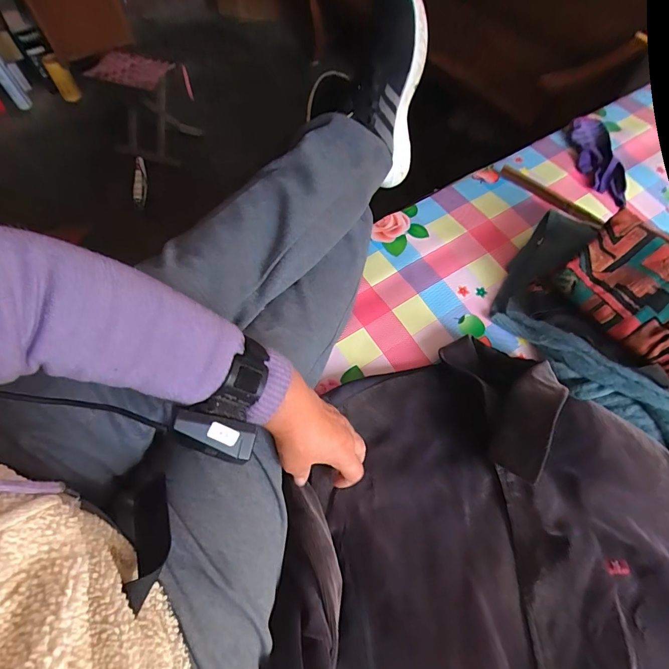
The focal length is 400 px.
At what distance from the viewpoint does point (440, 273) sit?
24.77 inches

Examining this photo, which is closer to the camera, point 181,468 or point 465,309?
point 181,468

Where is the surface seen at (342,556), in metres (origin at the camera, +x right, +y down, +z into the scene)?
(0.009, 0.244, 0.440)

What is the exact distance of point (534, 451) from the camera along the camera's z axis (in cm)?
42.9

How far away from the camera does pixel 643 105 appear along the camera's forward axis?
0.815 meters

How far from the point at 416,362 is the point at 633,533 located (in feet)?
0.973

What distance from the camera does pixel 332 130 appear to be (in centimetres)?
55.1

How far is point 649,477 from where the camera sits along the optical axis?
1.404 feet

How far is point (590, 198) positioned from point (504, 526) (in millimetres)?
588

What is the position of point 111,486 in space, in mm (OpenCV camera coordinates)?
(-209, 142, 375)

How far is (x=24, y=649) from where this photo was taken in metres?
0.158

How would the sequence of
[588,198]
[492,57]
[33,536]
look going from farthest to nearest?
1. [492,57]
2. [588,198]
3. [33,536]

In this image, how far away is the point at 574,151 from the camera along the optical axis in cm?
75.5

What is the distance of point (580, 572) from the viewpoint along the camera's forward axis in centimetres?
42.7

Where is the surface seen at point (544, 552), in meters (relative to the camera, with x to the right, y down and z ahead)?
(0.233, 0.242, 0.445)

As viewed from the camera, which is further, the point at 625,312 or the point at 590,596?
the point at 625,312

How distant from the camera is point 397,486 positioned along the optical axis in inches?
19.31

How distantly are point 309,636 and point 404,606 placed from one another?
0.113 metres

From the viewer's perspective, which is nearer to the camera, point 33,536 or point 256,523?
point 33,536

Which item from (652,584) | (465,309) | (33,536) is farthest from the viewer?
(465,309)

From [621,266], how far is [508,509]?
343 millimetres

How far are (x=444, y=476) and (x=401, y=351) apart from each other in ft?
0.570

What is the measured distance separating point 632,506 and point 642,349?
0.190 metres
